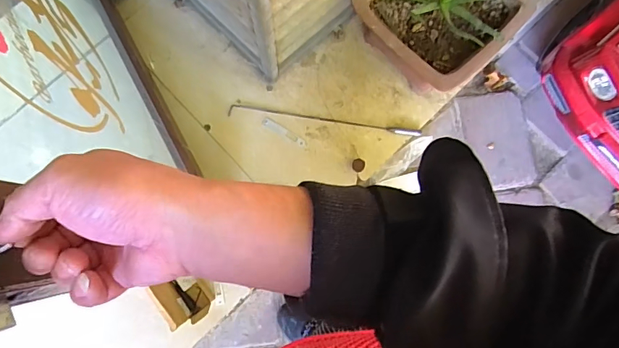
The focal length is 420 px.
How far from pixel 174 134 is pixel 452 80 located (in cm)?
71.6

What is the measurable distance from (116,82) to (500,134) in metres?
1.183

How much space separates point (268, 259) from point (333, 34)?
1.145 metres

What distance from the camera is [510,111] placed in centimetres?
140.9

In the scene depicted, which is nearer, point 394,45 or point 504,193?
point 394,45

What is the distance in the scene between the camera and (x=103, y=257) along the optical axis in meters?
0.263

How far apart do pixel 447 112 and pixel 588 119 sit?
41.1cm

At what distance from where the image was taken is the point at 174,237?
21.7 cm

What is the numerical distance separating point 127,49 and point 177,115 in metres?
0.228

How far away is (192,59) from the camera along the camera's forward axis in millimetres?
1258

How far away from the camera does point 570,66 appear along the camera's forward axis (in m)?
1.116

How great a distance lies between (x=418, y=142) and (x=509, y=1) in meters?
0.493

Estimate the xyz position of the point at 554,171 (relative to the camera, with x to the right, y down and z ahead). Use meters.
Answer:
(0.800, -0.011, 1.397)

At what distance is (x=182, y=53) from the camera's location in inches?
49.94

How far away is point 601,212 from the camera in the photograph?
1446mm

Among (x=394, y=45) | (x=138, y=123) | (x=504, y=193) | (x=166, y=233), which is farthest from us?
(x=504, y=193)

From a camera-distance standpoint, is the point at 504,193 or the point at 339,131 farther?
the point at 504,193

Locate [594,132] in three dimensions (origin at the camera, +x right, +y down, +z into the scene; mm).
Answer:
(750, -112, 1118)

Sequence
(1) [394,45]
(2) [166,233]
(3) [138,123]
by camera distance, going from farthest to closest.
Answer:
(3) [138,123]
(1) [394,45]
(2) [166,233]

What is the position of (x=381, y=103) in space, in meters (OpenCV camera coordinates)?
(0.208, -0.205, 1.223)

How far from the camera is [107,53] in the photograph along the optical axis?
3.814ft

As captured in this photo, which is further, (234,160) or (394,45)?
(234,160)

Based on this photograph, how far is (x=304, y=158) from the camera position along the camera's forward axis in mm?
1187
